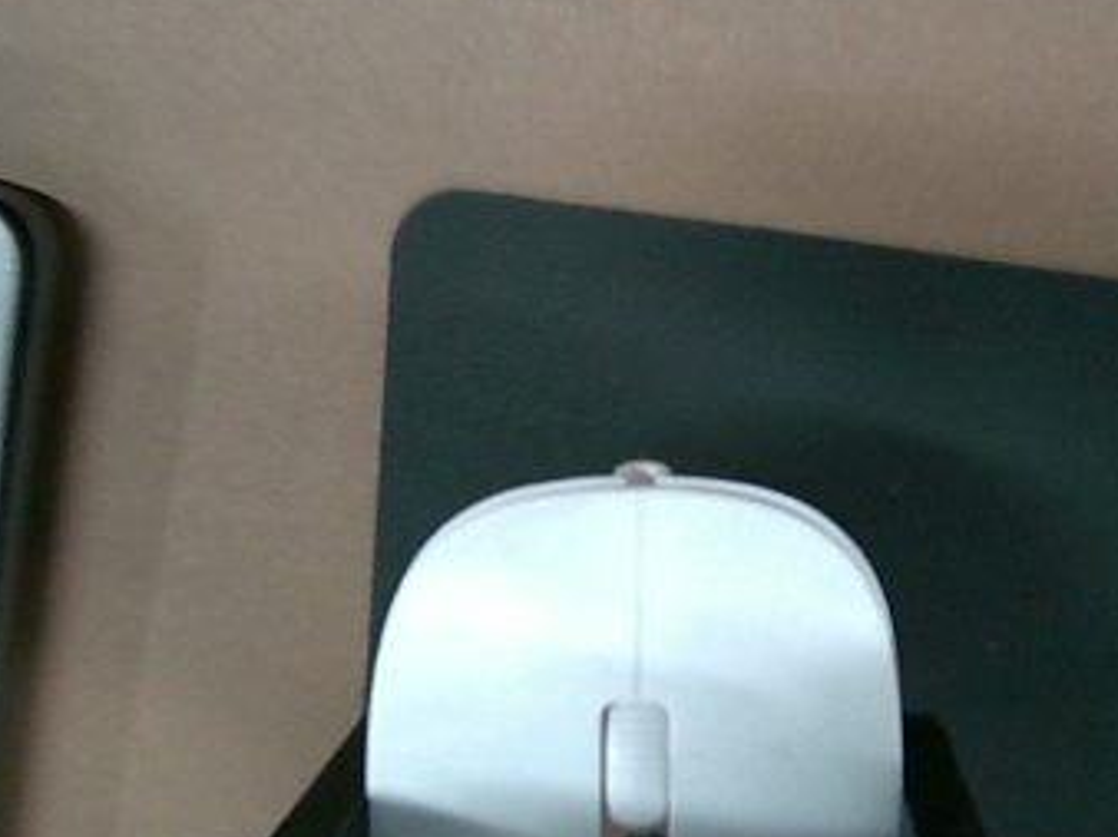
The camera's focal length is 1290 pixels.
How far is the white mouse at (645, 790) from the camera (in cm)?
12.9
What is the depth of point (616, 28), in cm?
18.2
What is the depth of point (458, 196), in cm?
18.9
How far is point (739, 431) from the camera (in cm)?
19.1
